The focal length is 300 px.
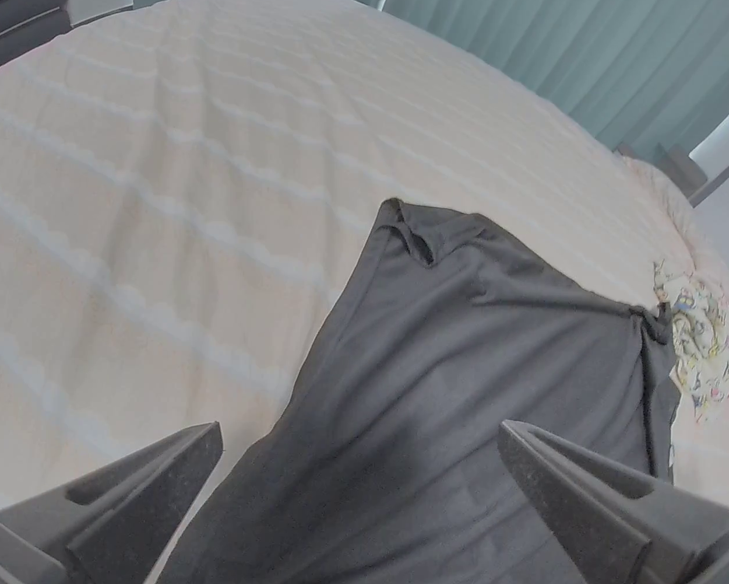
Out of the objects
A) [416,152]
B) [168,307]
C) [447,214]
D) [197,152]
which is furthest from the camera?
[416,152]

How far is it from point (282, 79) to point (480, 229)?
1.061 feet

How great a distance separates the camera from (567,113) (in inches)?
47.40

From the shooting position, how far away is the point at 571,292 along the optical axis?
0.311 meters

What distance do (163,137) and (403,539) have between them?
1.194 ft

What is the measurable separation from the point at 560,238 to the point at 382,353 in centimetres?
34.6

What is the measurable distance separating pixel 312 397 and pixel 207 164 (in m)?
0.210

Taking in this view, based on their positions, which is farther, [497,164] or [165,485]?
[497,164]

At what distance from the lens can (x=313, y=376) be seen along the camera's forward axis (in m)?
0.173

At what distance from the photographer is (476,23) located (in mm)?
1016

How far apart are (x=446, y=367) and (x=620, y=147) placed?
187.1 cm

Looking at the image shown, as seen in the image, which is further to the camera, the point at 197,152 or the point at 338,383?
the point at 197,152

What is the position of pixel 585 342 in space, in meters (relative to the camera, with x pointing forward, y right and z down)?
(0.288, 0.243, 0.057)

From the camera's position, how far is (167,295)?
0.560 ft

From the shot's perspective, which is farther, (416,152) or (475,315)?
(416,152)

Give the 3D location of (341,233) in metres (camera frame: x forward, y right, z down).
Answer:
(0.245, -0.019, -0.048)

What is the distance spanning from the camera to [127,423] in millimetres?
130

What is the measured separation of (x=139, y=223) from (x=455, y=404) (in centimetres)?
26.1

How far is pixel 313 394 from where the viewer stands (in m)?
0.167

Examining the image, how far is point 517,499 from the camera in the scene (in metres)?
0.177

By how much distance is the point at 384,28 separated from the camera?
68.5 cm

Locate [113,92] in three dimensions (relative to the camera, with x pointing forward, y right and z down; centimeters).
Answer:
(23.8, -28.7, -22.6)

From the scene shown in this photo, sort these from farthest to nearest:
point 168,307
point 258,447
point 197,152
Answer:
1. point 197,152
2. point 168,307
3. point 258,447
